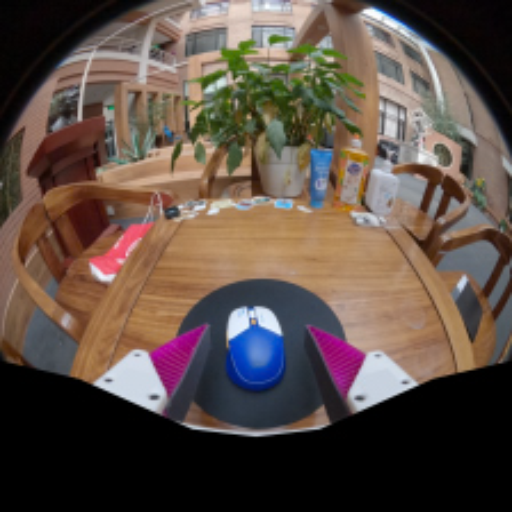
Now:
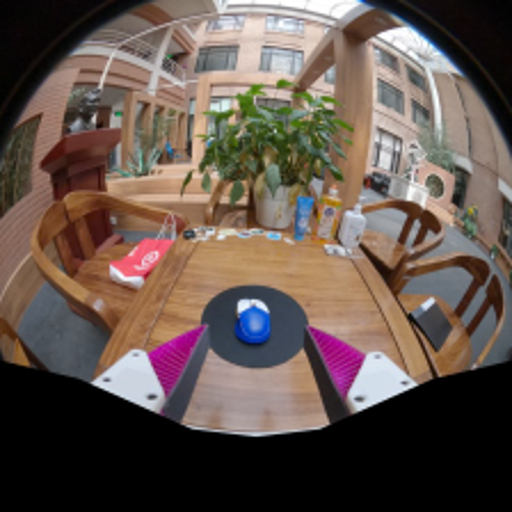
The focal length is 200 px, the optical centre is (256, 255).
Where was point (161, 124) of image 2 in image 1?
[156, 109]
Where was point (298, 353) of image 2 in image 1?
hidden
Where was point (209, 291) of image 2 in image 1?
[190, 294]
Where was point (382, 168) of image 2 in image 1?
[389, 136]
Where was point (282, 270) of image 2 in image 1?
[299, 252]
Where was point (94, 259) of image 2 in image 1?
[82, 256]
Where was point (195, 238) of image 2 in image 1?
[179, 217]
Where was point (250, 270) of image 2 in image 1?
[252, 255]
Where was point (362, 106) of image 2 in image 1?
[365, 67]
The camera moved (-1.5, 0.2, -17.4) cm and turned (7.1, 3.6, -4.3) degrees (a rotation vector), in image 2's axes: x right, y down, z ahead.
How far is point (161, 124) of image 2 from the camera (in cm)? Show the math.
Match in image 1: (156, 109)
Lens distortion: too large to triangulate
Estimated depth ≈ 462.8 cm
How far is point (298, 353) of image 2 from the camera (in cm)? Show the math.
Match in image 1: hidden, so can't triangulate
Estimated depth ≈ 32.4 cm
